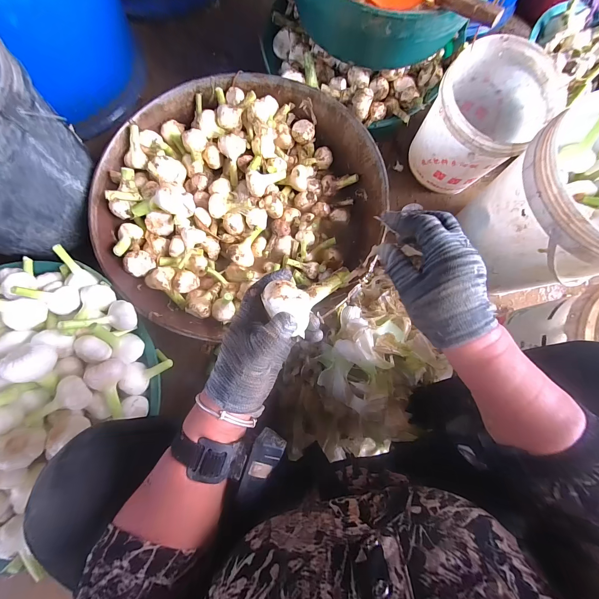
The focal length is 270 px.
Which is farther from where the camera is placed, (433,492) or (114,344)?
(114,344)

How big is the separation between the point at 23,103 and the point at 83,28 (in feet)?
1.344

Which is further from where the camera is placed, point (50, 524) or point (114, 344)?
point (114, 344)

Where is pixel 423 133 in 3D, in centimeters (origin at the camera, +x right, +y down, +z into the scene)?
(33.5, -45.0, 73.8)

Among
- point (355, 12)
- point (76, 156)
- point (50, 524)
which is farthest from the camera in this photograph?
point (76, 156)

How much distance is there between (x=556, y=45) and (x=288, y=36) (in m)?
0.697

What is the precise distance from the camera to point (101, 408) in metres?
0.491

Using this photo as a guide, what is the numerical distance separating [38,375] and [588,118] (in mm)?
1077

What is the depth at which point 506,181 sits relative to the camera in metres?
0.544

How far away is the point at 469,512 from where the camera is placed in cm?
23.0

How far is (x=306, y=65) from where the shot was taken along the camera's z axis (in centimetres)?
67.4

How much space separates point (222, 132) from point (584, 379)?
0.814 m

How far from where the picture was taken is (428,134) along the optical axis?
703 mm

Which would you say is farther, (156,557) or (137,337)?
(137,337)

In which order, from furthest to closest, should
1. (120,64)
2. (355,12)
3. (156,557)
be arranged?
(120,64), (355,12), (156,557)

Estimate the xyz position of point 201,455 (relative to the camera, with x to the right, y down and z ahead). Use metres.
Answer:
(-0.090, 0.143, 0.250)

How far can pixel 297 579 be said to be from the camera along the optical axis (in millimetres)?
197

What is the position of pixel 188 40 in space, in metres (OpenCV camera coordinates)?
(-0.422, -0.986, 1.040)

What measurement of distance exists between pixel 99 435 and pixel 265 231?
52.7cm

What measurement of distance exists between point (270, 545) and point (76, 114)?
1.058 m

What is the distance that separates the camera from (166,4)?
3.086 ft

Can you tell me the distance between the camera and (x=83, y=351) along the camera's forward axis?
471 mm

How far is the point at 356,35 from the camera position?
22.59 inches
